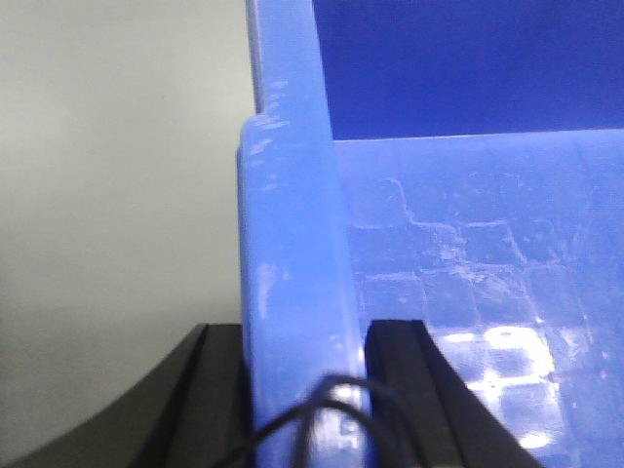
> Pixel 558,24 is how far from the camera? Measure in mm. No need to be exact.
227
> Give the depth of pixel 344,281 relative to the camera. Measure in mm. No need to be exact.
89
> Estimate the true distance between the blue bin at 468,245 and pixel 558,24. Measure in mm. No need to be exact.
127
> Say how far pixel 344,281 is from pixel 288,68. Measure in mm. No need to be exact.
53
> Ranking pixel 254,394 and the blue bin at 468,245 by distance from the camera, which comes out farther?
blue bin at 468,245
